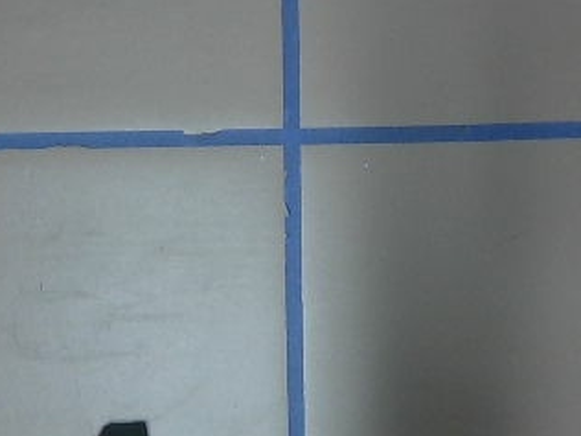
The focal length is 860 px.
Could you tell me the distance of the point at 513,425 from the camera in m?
0.506

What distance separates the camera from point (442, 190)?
0.500 metres

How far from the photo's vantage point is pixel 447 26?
493 millimetres

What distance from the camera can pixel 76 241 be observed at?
519 mm

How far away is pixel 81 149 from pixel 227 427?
18.6 cm

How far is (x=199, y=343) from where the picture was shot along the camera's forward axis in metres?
0.517

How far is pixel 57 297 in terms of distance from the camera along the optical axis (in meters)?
0.522

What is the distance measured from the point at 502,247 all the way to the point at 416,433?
0.403ft

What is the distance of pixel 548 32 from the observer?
1.603 feet

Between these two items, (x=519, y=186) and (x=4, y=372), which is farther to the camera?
(x=4, y=372)

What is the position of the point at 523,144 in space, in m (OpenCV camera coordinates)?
(0.135, -0.043, 0.494)

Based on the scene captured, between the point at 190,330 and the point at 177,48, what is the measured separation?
0.166m

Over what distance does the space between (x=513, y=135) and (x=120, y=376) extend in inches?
10.78

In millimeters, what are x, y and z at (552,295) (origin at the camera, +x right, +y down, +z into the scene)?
(155, 46, 499)

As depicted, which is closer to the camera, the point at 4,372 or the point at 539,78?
the point at 539,78

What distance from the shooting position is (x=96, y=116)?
51.3cm

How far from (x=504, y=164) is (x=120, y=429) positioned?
0.392 meters

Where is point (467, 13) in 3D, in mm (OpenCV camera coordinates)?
(102, -118, 491)

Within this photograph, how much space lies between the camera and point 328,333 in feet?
1.675

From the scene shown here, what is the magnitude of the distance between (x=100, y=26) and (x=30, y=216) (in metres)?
0.119
